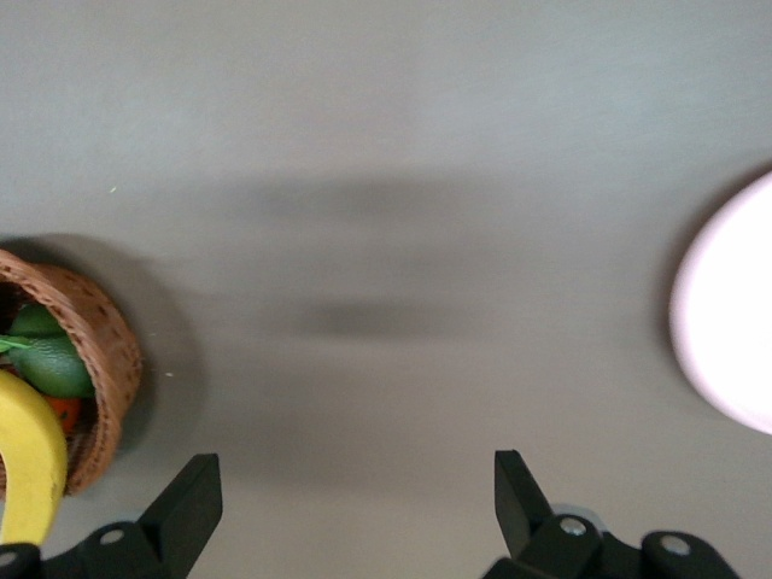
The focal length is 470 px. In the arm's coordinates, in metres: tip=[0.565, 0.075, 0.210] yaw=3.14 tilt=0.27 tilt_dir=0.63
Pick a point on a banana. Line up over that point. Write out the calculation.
Banana: pixel (33, 445)
Going straight down, the gripper lands at: (431, 296)
Offset right in the image ~ -0.289 m
Offset up in the image ~ -0.103 m
Image right, in the arm's axes = (cos(yaw), sin(yaw)) = (cos(3.14), sin(3.14)) = (-1.000, 0.002)
Image up, in the arm's axes = (-sin(yaw), cos(yaw)) = (-0.002, -1.000)
Move = offset right * image right + offset up * image up = -0.289 * (-1.000, 0.002) + (-0.103) * (-0.002, -1.000) = (0.289, 0.102) m
New position = tip + move = (0.565, 0.075) + (0.289, 0.102) = (0.854, 0.177) m
Length of the move = sqrt(0.289**2 + 0.102**2) = 0.306 m
Lined up already (within 0.02 m)? 0.306 >= 0.02, so no
